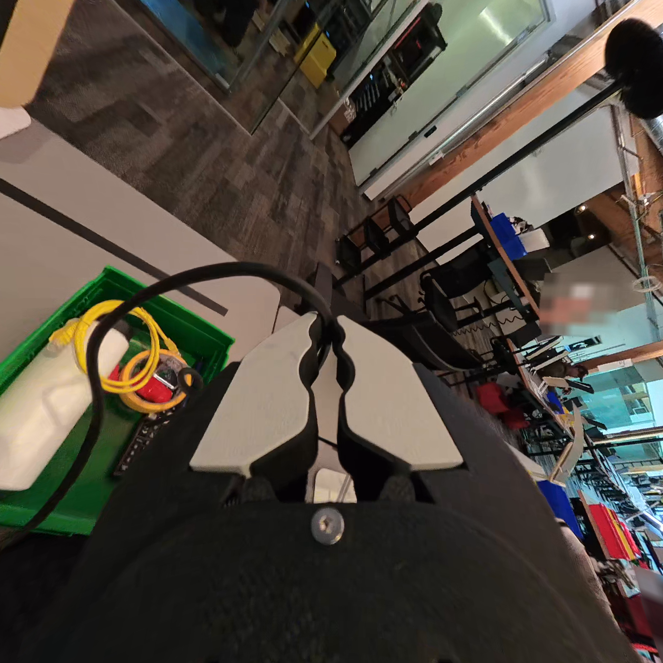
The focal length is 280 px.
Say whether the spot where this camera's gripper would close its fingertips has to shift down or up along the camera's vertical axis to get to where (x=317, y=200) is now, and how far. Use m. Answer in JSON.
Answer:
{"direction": "up", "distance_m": 1.356}

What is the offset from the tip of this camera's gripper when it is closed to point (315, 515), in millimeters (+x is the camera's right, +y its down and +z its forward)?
(-2, 41, -93)

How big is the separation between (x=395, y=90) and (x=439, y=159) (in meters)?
2.306

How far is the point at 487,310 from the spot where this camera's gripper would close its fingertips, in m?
3.105

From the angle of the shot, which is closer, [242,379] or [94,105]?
[242,379]

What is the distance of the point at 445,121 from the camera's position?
329.3 centimetres

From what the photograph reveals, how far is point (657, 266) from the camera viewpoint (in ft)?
15.515

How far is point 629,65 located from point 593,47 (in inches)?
47.52

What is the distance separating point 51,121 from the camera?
1240 millimetres

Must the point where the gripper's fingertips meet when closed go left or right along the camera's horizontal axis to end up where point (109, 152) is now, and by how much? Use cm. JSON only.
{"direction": "left", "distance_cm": 110.6}

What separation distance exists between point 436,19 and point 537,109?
3553mm

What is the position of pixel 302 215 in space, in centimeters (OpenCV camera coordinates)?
(-26.3, -106.1, 253.9)

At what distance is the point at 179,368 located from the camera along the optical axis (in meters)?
0.447

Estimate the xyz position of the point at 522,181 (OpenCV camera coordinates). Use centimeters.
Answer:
(298.6, -234.4, 434.5)

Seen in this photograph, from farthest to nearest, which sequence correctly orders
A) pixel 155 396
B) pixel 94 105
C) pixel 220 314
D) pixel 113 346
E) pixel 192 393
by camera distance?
1. pixel 94 105
2. pixel 220 314
3. pixel 192 393
4. pixel 155 396
5. pixel 113 346

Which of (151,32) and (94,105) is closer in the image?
(94,105)

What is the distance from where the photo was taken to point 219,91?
7.805 feet

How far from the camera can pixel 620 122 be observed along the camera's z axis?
345.6cm

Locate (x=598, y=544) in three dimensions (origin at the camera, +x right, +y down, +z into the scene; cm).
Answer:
(234.1, 187.1, 244.1)

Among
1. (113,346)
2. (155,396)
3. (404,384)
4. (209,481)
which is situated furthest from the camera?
(155,396)

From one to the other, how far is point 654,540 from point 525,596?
6.052 m

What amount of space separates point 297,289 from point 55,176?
2.109 ft

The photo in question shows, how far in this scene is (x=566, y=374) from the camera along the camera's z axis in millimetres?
4127

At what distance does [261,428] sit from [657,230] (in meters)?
6.327

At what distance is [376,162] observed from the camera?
3.878 meters

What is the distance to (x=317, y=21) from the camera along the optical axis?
4071mm

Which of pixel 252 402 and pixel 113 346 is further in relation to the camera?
pixel 113 346
